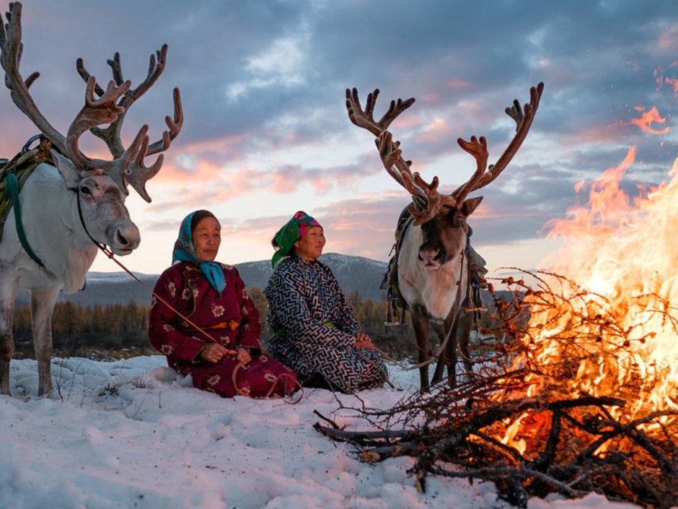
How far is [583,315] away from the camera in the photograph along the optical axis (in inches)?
129

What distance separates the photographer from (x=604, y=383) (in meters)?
3.19

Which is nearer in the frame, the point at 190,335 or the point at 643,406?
the point at 643,406

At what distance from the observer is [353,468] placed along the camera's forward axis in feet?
9.59

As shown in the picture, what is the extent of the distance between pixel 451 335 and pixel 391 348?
6158 mm

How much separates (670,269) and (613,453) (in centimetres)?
119

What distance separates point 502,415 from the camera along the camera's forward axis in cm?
278

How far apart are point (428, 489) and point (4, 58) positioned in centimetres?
524

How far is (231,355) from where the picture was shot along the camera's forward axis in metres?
5.06

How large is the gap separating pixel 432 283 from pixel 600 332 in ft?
9.61

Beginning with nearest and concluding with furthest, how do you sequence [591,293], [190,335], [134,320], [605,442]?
[605,442]
[591,293]
[190,335]
[134,320]

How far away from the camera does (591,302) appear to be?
3299 mm

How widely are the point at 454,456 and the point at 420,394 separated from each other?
0.53 metres

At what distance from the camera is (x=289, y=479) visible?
273cm

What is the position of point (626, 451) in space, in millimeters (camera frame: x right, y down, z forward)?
(1342, 919, 2721)

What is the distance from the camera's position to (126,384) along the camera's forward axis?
5160 mm

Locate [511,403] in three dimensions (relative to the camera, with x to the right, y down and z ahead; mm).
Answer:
(819, 711, 2775)

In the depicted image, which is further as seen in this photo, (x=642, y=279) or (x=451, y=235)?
(x=451, y=235)

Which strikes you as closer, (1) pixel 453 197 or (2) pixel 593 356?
(2) pixel 593 356

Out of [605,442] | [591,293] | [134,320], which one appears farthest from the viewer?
[134,320]

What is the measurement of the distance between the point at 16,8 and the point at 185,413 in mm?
4022

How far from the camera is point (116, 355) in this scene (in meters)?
10.4

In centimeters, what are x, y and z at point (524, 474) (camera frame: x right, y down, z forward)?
(78, 93, 246)
